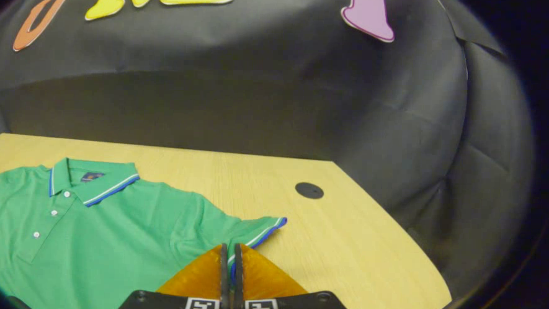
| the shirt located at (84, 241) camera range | 11.1 cm. |
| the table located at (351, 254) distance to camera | 21.7 cm. |
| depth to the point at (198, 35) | 27.8 cm. |
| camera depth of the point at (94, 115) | 29.4 cm. |
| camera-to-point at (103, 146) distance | 32.5 cm. |
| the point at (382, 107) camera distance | 42.5 cm. |
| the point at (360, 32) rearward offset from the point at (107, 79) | 5.7 cm. |
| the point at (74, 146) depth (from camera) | 28.0 cm. |
